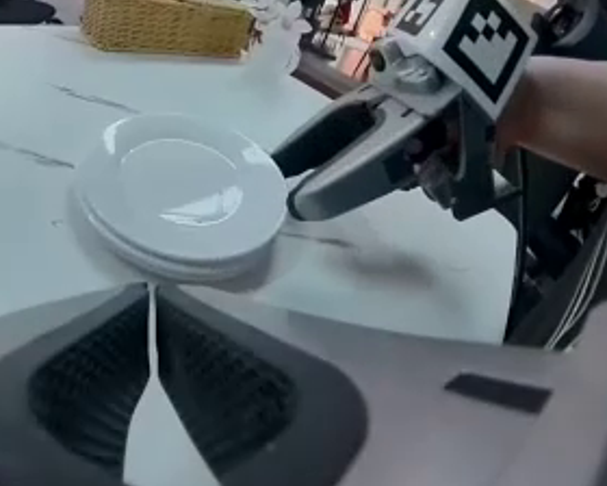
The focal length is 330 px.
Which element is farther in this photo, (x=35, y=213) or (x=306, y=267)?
(x=306, y=267)

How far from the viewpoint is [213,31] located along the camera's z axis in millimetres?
474

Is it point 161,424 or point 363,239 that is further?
point 363,239

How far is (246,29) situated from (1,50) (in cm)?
43.5

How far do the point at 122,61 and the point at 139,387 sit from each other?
432mm

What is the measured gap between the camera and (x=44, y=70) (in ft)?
0.835

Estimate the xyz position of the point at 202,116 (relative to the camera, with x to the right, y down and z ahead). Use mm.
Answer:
(-108, -142, 346)

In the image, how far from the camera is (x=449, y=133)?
0.210 m

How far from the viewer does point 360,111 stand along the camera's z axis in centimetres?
26.3

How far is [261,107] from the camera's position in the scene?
1.421 ft

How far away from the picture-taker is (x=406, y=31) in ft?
0.699

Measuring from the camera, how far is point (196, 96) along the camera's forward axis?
37.4cm

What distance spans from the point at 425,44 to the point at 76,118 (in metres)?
0.290

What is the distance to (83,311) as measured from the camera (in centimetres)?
8.4

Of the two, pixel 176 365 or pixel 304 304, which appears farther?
pixel 304 304

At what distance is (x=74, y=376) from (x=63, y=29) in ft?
1.846

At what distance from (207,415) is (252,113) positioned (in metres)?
0.380

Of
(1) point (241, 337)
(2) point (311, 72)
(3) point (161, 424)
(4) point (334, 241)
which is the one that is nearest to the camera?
(1) point (241, 337)

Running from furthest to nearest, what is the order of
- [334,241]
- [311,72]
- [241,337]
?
[311,72]
[334,241]
[241,337]

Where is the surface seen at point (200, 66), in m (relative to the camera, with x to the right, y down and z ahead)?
(-0.148, -0.278, 0.457)

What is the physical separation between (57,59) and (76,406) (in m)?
0.420

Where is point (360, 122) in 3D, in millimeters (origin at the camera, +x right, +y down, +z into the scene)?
(50, -92, 270)

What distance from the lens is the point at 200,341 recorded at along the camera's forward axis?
8.9 centimetres
